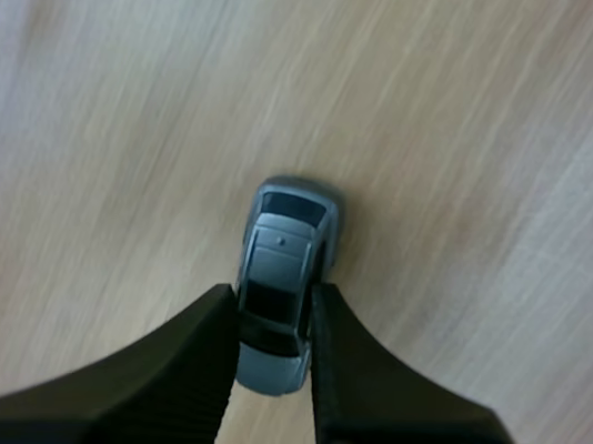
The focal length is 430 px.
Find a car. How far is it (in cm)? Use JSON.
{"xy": [294, 222], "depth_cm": 11.4}
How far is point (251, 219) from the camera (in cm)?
11.9
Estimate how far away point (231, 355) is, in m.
0.108
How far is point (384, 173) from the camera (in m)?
0.127
